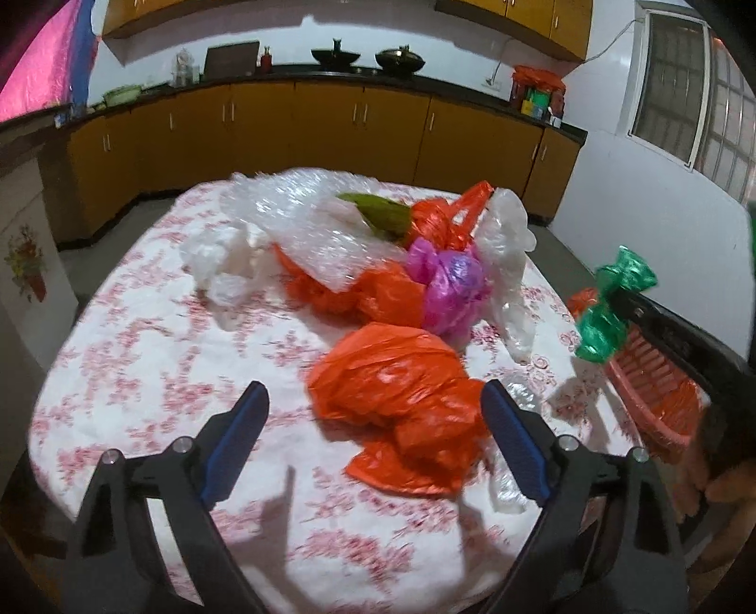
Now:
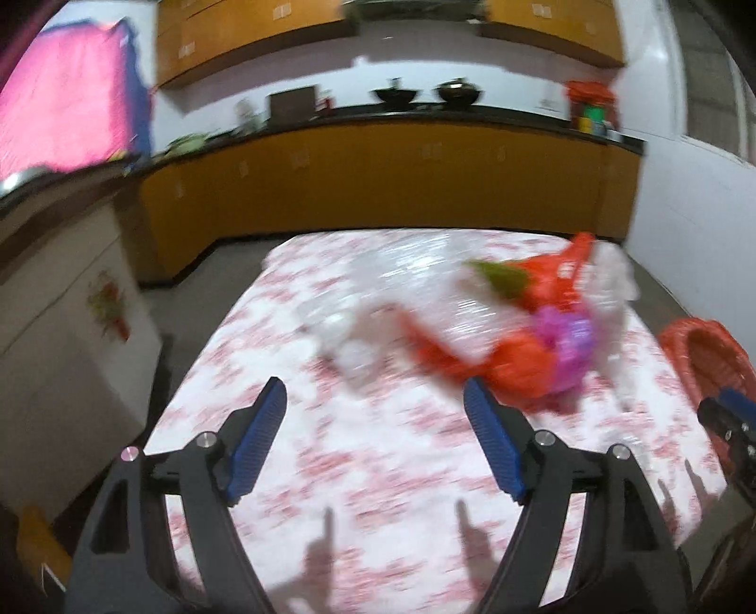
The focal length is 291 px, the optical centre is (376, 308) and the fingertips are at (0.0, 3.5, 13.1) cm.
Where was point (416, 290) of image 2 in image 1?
[285, 219]
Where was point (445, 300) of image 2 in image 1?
[313, 228]
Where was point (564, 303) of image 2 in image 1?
[453, 247]
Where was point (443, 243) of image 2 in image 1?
[321, 175]
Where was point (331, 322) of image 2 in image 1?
[204, 253]
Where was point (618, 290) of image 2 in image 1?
[512, 236]
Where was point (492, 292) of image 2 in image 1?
[365, 226]
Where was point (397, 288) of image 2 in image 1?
[267, 217]
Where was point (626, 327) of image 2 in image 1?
[527, 281]
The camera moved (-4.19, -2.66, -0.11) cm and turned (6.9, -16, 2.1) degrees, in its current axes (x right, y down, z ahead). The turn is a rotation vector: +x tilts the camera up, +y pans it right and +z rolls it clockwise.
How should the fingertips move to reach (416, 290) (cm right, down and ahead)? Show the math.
In image 1: (285, 219)
Lens distortion: too large to triangulate
Depth by eye ≈ 22.1 cm
Right of the camera = (x - centre x) * depth / focal length = (416 - 376) * 22.1 / 291 = 3.0 cm
Down from the camera = (y - centre y) * depth / focal length = (290 - 308) * 22.1 / 291 = -1.4 cm
Offset = (right, down, depth) - fingertips = (3.0, -1.4, 22.1) - (0.0, 3.5, 13.1) = (3.0, -4.9, 9.0) cm
Between the fingers? no
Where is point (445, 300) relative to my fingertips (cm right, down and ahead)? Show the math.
In image 1: (313, 228)
Lens distortion: too large to triangulate
Depth by eye ≈ 21.9 cm
Right of the camera = (x - centre x) * depth / focal length = (445 - 376) * 21.9 / 291 = 5.2 cm
Down from the camera = (y - centre y) * depth / focal length = (300 - 308) * 21.9 / 291 = -0.6 cm
Offset = (right, down, depth) - fingertips = (5.2, -0.6, 21.9) - (0.0, 3.5, 13.1) = (5.2, -4.1, 8.8) cm
Between the fingers? no
